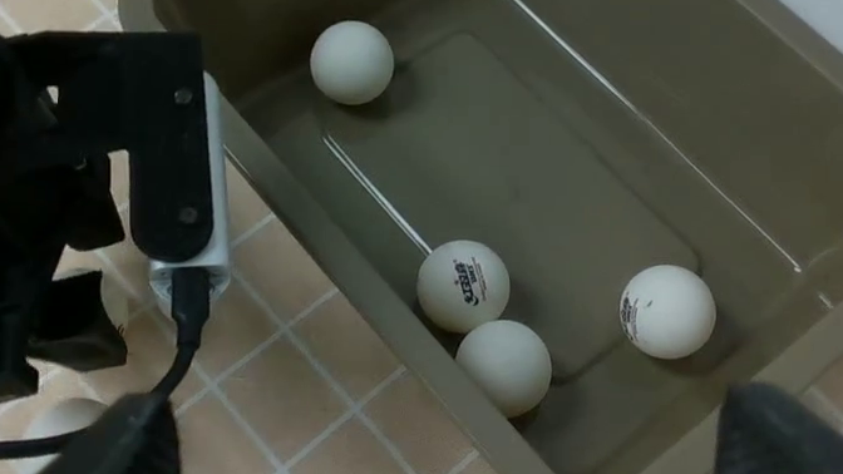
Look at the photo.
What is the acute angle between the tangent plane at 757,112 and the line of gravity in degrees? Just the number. 10
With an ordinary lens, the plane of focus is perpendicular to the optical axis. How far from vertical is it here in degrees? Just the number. 63
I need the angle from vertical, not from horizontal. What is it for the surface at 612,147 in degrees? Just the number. 89
